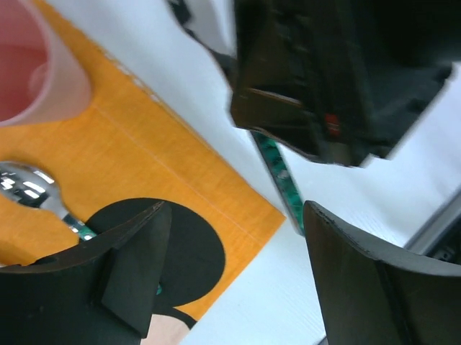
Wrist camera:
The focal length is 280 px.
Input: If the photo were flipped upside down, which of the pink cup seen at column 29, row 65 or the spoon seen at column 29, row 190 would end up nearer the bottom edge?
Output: the pink cup
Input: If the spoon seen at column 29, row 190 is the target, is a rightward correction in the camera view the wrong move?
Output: yes
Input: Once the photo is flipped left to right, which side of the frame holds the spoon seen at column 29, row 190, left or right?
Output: right
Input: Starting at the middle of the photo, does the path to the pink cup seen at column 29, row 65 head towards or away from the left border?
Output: towards
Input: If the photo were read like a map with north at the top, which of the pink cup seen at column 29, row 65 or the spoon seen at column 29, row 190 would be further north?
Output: the pink cup
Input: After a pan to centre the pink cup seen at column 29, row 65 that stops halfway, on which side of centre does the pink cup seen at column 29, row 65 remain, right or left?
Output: left
